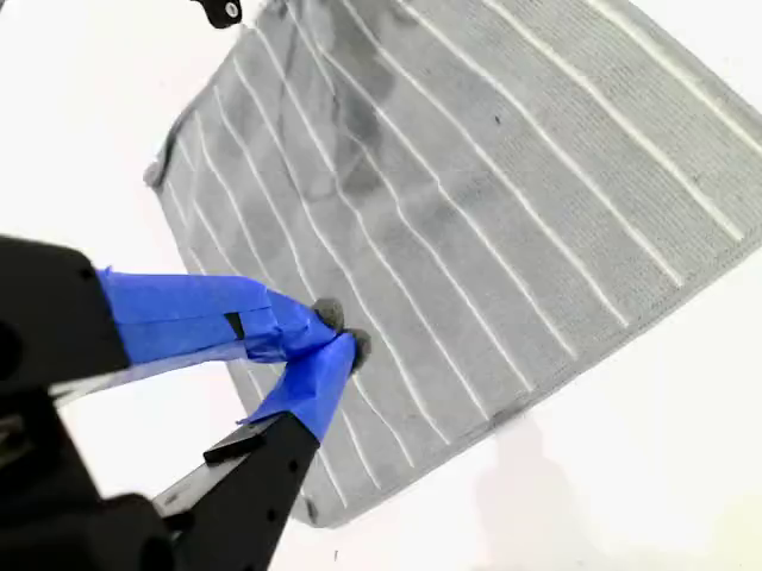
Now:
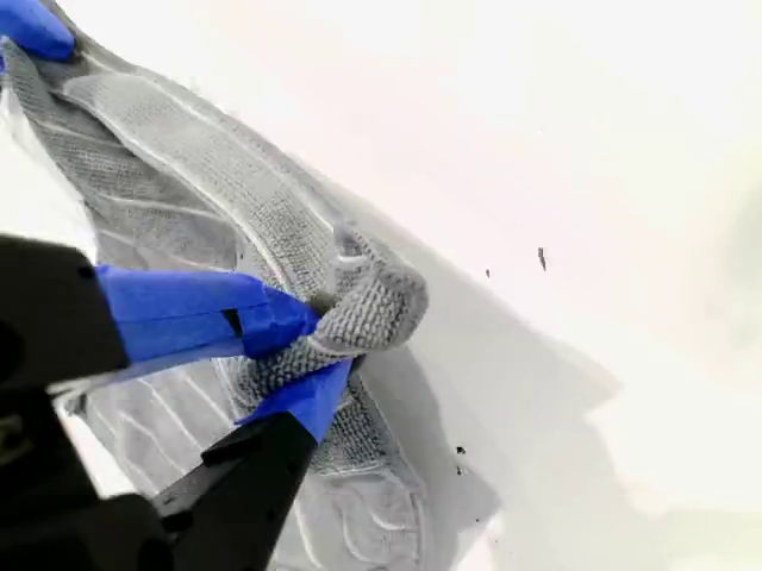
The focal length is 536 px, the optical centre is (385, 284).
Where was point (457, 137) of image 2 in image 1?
out of view
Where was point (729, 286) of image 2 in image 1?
out of view
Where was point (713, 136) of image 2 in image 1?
out of view
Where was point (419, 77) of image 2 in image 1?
out of view
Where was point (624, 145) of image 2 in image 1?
out of view
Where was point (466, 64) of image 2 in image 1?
out of view
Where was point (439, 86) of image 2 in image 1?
out of view
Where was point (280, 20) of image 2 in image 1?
out of view
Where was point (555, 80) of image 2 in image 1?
out of view
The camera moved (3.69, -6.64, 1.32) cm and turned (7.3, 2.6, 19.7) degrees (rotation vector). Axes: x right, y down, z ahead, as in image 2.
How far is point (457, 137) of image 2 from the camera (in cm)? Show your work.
In image 1: out of view, so can't triangulate
Estimated depth ≈ 18.2 cm
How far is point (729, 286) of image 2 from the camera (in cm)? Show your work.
In image 1: out of view, so can't triangulate
Estimated depth ≈ 14.8 cm
